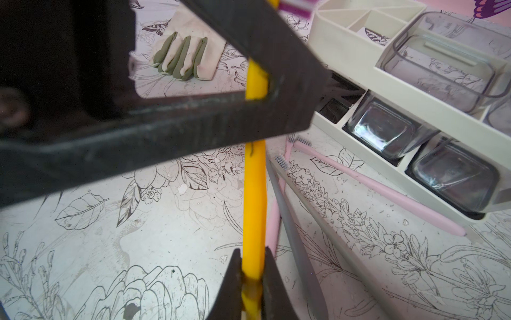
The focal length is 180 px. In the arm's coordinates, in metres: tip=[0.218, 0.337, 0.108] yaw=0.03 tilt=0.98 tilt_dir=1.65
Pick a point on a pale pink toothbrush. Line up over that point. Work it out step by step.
Pale pink toothbrush: pixel (274, 219)
Where the gripper would land: (252, 259)
Gap right in the picture ~ 0.018 m
Gap up in the picture ~ 0.038 m
Picture right, in the arm's axes = (cos(yaw), sin(yaw)) = (cos(0.03), sin(0.03)) = (1.000, 0.030)
Picture up, in the arm's axes = (-sin(yaw), cos(yaw)) = (-0.030, 1.000)
Move = gap right * picture right + gap up * picture up = 0.018 * (1.000, 0.030) + 0.038 * (-0.030, 1.000) = (0.017, 0.039) m
Target = tip + move = (0.218, 0.337) + (0.017, 0.039) = (0.235, 0.376) m
Distance to move = sqrt(0.017**2 + 0.039**2) = 0.043 m
Lined up already (within 0.02 m)? 0.043 >= 0.02, so no
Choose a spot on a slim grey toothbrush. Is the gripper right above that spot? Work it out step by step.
Slim grey toothbrush: pixel (366, 277)
Where the gripper would land: (252, 259)
Gap right in the picture ~ 0.103 m
Gap up in the picture ~ -0.010 m
Picture right, in the arm's axes = (cos(yaw), sin(yaw)) = (cos(0.03), sin(0.03)) = (1.000, 0.030)
Picture up, in the arm's axes = (-sin(yaw), cos(yaw)) = (-0.030, 1.000)
Move = gap right * picture right + gap up * picture up = 0.103 * (1.000, 0.030) + (-0.010) * (-0.030, 1.000) = (0.103, -0.007) m
Target = tip + move = (0.218, 0.337) + (0.103, -0.007) = (0.321, 0.330) m
Distance to move = sqrt(0.103**2 + (-0.007)**2) = 0.103 m
Lined up (within 0.02 m)? 0.103 >= 0.02, so no
